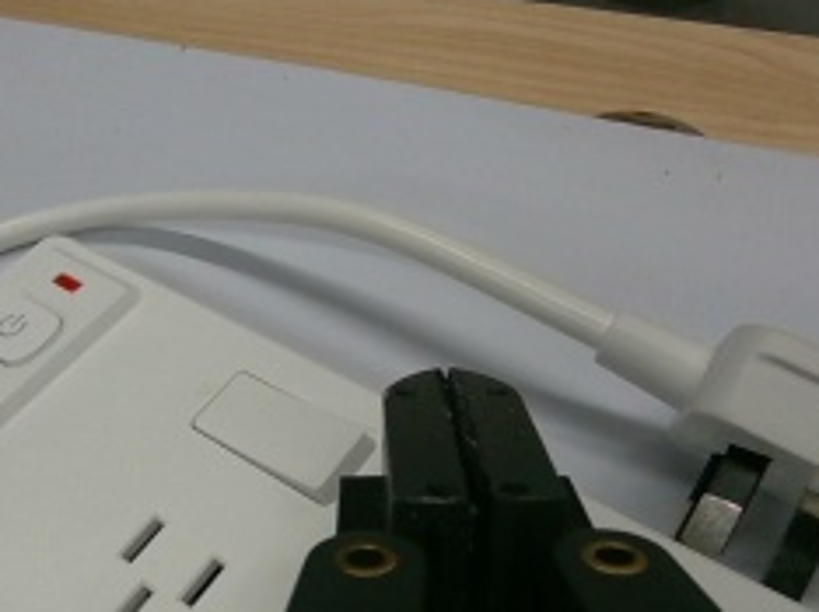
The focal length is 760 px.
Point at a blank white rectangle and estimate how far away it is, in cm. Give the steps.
Location: (285, 435)
Opposite edges: (264, 466), (302, 400)
Span in pixels = sqrt((302 - 264)^2 + (466 - 400)^2) = 76 px
True span: about 1.3 cm
Distance from the camera = focal length * true span / span in pixels = 760 * 1.3 / 76 = 13.0 cm
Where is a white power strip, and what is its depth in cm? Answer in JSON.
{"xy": [61, 547], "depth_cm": 11.6}
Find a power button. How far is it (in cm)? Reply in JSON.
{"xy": [12, 333], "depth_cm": 14.2}
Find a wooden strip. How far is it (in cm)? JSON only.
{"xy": [691, 75], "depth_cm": 25.9}
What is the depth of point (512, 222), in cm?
19.0
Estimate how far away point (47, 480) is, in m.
0.124
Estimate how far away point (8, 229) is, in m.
0.193
